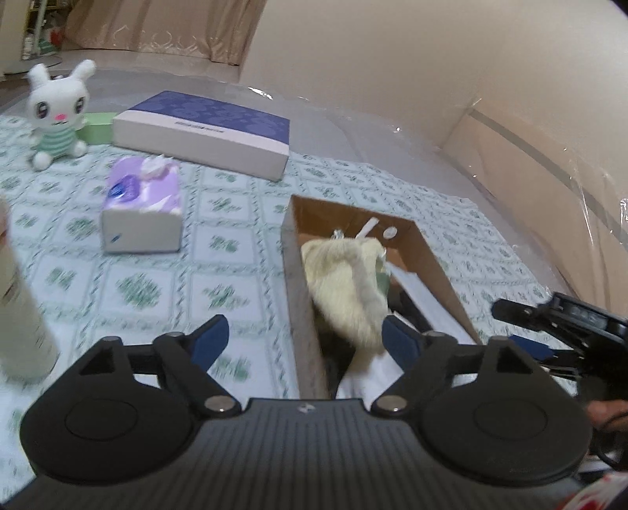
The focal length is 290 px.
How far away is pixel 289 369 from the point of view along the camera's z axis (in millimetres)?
272

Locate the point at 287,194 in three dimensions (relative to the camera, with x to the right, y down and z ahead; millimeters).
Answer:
(-34, -94, 510)

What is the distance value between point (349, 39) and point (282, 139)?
922 millimetres

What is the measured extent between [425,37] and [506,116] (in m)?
0.58

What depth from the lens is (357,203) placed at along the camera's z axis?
0.57m

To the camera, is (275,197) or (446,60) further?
(446,60)

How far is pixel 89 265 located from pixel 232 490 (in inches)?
13.04

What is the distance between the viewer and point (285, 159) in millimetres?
511

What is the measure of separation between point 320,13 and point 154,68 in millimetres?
792

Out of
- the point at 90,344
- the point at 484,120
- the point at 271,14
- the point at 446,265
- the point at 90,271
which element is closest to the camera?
the point at 90,344

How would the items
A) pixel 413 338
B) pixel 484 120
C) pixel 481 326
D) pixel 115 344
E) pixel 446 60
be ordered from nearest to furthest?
pixel 115 344
pixel 413 338
pixel 481 326
pixel 446 60
pixel 484 120

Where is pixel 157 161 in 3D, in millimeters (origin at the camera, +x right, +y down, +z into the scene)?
(-179, -106, 312)

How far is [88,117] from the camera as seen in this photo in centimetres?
42.8

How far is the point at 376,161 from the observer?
32.67 inches

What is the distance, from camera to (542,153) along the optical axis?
0.96 m

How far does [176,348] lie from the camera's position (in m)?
0.09

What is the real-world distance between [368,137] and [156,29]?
1.59 meters

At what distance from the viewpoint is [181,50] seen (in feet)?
4.86

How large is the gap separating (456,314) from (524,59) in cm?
165.0

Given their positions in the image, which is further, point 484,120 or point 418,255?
point 484,120

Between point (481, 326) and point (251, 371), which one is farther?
point (481, 326)

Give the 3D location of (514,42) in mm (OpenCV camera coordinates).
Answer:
(1212, -1204, 1055)

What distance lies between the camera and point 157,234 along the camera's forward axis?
0.30 metres
